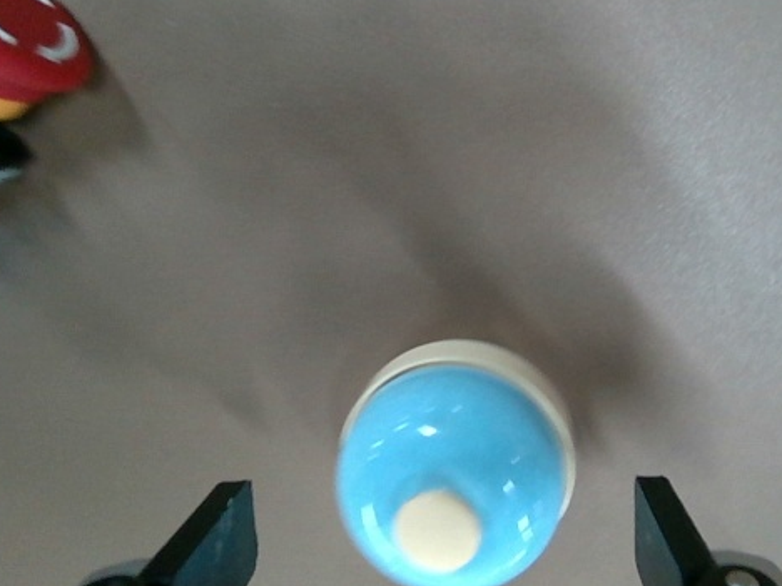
Question: Break down the path from the hand to the bell into its three gripper-frame parts. A rough figure will do.
Answer: Right by 0 cm, up by 1 cm, back by 2 cm

